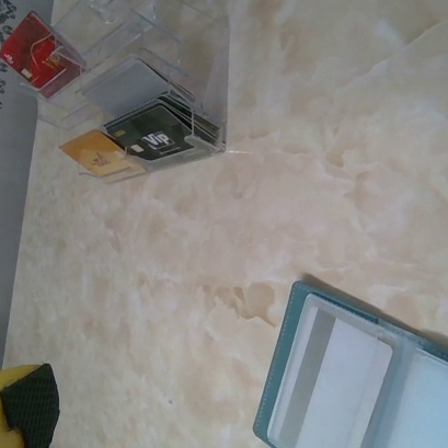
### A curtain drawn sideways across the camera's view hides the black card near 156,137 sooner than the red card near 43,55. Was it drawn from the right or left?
right

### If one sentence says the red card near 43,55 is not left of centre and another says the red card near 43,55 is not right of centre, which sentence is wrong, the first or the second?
the first

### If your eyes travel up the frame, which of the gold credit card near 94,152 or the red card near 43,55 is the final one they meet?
the red card

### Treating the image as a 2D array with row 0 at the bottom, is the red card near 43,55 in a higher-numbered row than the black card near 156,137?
yes

